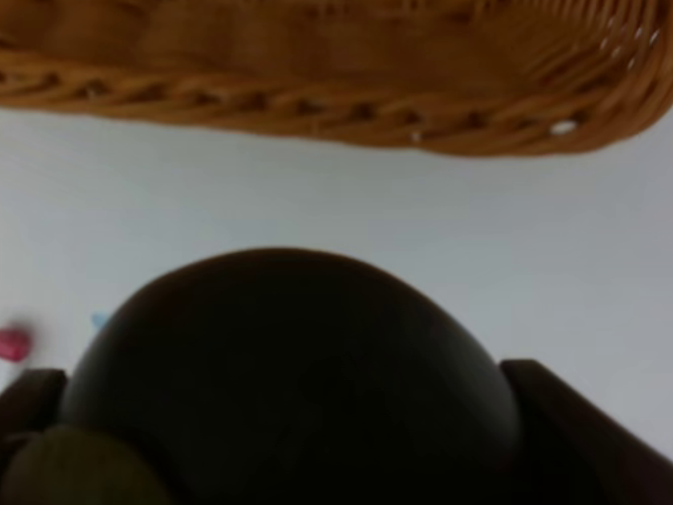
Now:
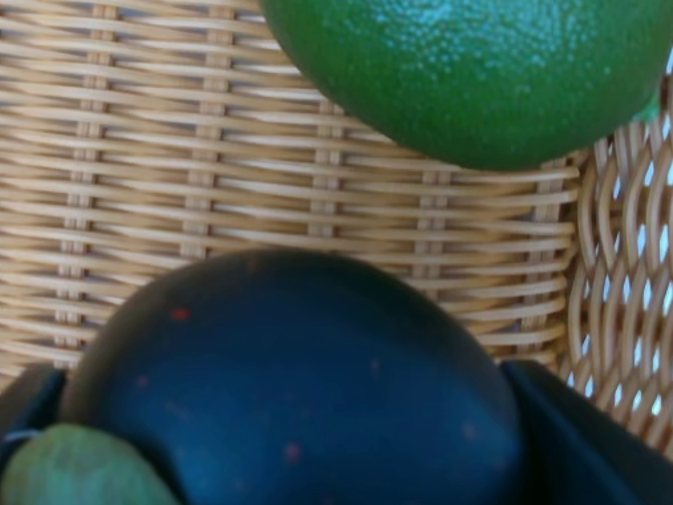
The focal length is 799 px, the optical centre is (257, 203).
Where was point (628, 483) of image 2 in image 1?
on the gripper
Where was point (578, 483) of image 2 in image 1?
on the gripper
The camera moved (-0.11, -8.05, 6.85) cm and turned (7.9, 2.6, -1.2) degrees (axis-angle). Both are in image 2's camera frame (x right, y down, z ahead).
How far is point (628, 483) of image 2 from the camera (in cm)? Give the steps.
In image 1: it moves with the camera, so can't triangulate
Estimated depth ≈ 9.9 cm
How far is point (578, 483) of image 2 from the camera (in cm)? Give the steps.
In image 1: it moves with the camera, so can't triangulate
Estimated depth ≈ 10.7 cm
